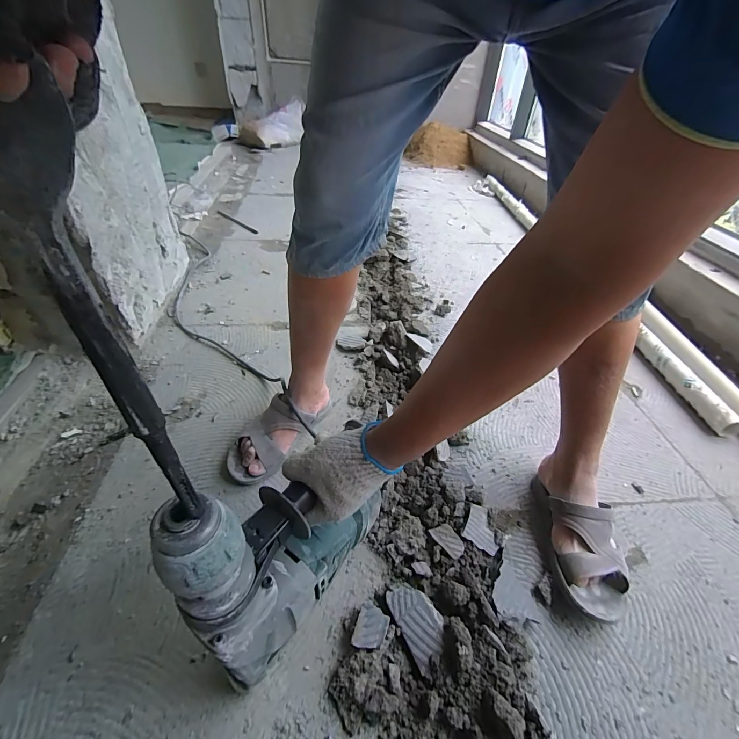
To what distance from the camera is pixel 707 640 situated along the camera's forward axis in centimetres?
50.8

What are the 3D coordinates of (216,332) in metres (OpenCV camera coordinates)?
(-0.424, -0.103, 1.003)

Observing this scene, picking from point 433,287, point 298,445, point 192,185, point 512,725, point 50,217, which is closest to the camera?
point 50,217

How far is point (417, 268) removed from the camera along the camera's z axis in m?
1.35

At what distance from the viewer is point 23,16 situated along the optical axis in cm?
16.7

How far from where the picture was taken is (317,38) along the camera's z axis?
41.7 centimetres

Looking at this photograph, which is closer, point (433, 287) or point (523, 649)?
point (523, 649)

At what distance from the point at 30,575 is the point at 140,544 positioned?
0.14 m

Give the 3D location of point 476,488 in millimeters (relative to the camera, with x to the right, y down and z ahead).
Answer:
(199, 222, 673)

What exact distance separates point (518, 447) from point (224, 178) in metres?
2.11

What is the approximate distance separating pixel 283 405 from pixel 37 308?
578mm

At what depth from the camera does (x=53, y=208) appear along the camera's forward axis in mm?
182

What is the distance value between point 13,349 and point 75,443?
0.31 m

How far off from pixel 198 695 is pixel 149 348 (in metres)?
0.74

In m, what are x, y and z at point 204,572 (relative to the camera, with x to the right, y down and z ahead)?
(-0.109, 0.134, 0.239)

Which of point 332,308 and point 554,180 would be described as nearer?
point 554,180

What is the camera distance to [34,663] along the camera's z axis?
0.46 m

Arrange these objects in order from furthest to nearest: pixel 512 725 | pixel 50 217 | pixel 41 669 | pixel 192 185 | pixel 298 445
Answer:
1. pixel 192 185
2. pixel 298 445
3. pixel 41 669
4. pixel 512 725
5. pixel 50 217

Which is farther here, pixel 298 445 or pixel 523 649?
pixel 298 445

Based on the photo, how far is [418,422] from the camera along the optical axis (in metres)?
0.32

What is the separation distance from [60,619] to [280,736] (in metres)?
0.34

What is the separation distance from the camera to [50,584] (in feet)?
1.71

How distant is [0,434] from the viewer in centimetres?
68.7
